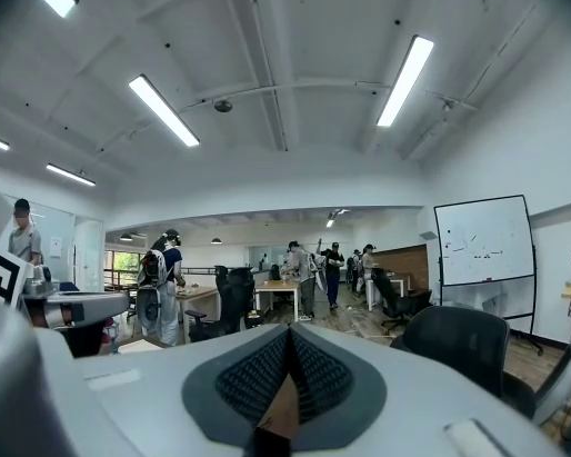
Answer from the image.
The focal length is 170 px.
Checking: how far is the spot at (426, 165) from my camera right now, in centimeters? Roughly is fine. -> The spot at (426, 165) sits about 258 centimeters away.
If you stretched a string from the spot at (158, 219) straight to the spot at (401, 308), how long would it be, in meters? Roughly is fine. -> Roughly 4.84 meters.
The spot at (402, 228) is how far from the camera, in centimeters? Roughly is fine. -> Depth: 363 centimeters.
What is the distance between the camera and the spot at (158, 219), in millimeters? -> Around 3241 millimeters.
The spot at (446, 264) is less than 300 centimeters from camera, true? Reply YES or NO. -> YES
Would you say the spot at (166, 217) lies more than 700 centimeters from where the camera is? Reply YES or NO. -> NO
